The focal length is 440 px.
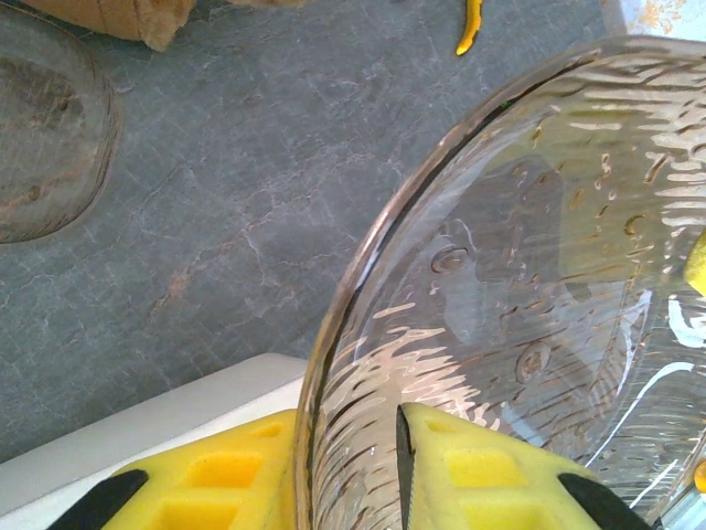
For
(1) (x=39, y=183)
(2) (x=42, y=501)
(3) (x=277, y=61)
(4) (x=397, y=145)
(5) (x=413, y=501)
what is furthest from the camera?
(4) (x=397, y=145)

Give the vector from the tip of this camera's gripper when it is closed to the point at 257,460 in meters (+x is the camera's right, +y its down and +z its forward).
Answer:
(-0.016, -0.003, -0.023)

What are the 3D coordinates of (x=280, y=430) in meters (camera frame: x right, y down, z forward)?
(-0.012, 0.030, 0.078)

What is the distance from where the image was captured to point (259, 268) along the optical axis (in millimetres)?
333

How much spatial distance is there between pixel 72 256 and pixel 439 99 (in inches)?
13.21

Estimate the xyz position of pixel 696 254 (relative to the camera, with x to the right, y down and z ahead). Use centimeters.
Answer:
(10.6, -0.3, 13.0)

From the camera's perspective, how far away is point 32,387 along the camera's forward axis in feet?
0.881

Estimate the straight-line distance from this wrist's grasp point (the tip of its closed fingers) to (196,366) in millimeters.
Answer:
245

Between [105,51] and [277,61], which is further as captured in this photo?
[277,61]

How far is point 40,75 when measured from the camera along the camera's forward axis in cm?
27.8

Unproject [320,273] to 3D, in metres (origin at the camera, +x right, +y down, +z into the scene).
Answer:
(-0.022, 0.006, 0.353)

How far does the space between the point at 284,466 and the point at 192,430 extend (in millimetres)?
90

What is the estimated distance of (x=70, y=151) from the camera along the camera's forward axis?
0.284 meters

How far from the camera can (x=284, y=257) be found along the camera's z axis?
1.118 feet

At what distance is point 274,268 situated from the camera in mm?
337

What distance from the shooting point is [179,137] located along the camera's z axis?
313 millimetres

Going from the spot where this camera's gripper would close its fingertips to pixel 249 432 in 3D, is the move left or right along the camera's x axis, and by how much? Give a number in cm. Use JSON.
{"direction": "left", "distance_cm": 1.9}

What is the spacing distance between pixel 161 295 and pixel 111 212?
6.5 centimetres

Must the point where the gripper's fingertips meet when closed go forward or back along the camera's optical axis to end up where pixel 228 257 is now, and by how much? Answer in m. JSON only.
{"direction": "forward", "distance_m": 0.230}

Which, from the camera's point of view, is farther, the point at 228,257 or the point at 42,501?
the point at 228,257

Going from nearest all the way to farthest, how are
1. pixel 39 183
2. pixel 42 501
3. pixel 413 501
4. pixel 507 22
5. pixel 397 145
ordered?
pixel 413 501 < pixel 42 501 < pixel 39 183 < pixel 397 145 < pixel 507 22

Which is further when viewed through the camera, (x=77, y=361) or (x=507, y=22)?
(x=507, y=22)

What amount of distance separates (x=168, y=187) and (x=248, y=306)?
0.340ft

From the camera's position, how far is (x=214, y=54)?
327 mm

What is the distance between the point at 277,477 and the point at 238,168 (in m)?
0.296

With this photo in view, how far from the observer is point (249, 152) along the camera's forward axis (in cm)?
33.4

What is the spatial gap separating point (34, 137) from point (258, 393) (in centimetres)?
24.1
